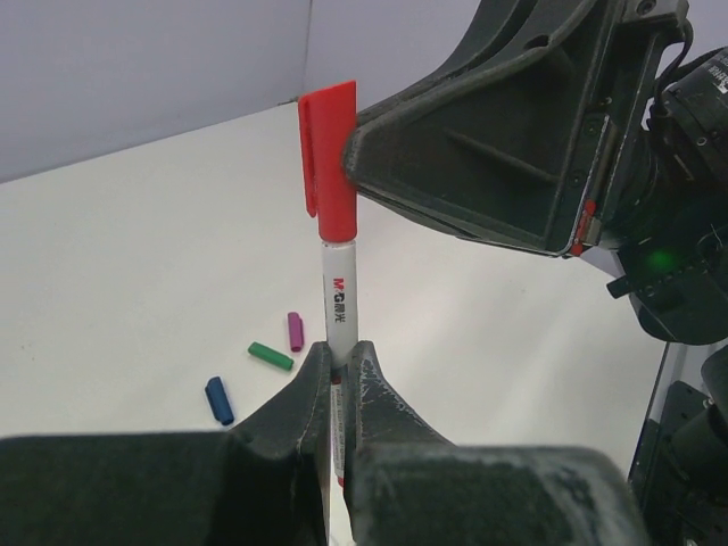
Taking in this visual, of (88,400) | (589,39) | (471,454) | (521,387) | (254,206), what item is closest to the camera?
(471,454)

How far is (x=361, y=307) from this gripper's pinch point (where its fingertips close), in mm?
326

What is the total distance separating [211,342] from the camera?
405 mm

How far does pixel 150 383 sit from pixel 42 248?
8.37 inches

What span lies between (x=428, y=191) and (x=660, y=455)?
1.357ft

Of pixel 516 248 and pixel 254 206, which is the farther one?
pixel 254 206

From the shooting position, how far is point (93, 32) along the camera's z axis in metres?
0.540

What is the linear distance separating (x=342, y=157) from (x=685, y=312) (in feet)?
0.703

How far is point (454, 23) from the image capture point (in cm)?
63.2

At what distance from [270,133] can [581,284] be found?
1.732 ft

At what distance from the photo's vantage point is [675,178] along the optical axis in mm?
210

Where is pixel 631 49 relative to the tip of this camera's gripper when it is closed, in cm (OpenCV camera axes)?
(10.0, -10.5, 0.6)

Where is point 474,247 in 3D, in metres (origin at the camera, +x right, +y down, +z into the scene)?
(0.142, -0.040, 0.598)

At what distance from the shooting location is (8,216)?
474mm

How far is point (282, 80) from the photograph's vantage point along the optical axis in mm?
824

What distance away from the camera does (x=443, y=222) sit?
0.491 feet

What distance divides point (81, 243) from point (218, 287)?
0.514ft

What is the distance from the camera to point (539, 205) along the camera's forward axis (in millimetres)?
150

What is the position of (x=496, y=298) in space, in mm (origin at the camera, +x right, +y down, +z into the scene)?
(151, 26, 528)

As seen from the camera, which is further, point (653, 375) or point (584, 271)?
point (584, 271)

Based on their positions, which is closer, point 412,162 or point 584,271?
point 412,162

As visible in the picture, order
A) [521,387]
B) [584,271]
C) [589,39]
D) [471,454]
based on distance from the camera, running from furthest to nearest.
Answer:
[584,271]
[521,387]
[589,39]
[471,454]

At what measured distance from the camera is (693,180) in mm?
208

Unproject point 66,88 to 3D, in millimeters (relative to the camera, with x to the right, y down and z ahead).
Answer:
(-381, -237, 549)

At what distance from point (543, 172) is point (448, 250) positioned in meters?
0.436

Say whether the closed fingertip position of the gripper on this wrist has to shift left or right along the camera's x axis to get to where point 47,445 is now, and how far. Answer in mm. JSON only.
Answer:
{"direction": "left", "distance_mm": 18}

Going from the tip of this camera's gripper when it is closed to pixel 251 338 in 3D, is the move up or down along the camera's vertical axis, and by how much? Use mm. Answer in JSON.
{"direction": "down", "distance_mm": 33}
